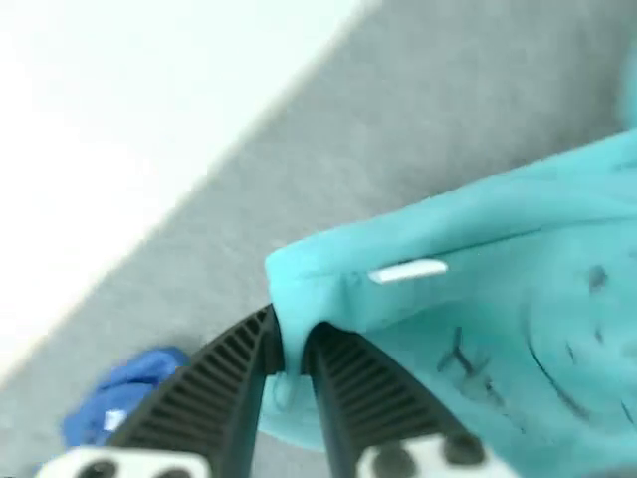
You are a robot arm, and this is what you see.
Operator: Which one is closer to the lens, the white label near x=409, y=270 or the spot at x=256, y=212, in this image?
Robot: the white label near x=409, y=270
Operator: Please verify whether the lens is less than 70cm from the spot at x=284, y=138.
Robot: yep
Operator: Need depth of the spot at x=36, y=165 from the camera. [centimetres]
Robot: 40.5cm
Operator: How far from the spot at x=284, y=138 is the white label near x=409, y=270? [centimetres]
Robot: 37.0cm
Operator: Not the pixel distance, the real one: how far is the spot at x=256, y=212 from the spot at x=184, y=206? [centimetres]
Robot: 9.4cm
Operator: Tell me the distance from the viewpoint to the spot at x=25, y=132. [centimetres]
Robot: 38.4cm
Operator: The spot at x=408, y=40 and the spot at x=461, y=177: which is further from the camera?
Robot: the spot at x=408, y=40
